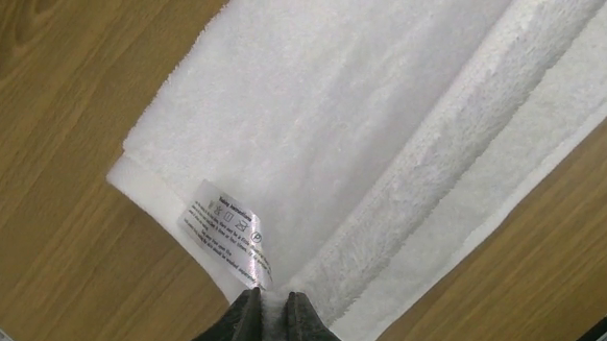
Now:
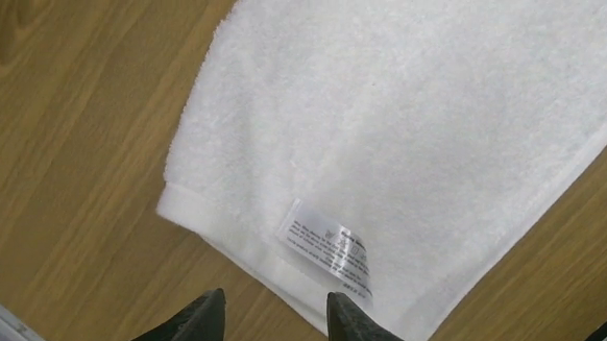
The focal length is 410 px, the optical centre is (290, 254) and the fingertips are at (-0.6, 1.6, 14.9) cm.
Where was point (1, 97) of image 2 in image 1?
out of view
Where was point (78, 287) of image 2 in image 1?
[59, 296]
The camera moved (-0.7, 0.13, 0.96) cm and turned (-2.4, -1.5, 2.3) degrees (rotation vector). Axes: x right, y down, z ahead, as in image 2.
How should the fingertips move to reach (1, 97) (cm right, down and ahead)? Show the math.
In image 1: out of view, so can't triangulate
Depth by eye: about 25.7 cm
Right of the camera: about -18.4 cm
Down from the camera: about -10.0 cm
From the fingertips = (right, down, depth) - fingertips = (-18.4, -10.0, 25.7) - (-0.6, 1.6, 14.9) = (-17.8, -11.6, 10.8) cm
If I closed now, would that point be between the fingertips? no
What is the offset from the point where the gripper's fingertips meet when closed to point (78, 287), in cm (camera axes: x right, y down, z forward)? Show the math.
In image 1: (59, 296)
Lens distortion: small
With the camera's turn undone = (59, 296) rotated by (2.4, 1.5, -2.3) degrees = (75, 287)
Disparity in x = 75 - 78 = -3 px, too small to triangulate
Depth by eye: about 28.1 cm
Right of the camera: about -14.7 cm
Down from the camera: about 2.3 cm
From the fingertips = (right, down, depth) - fingertips = (-14.7, 2.3, 28.1) - (-0.6, 1.6, 14.9) = (-14.1, 0.7, 13.2) cm
If I closed now, would that point be between the fingertips? no
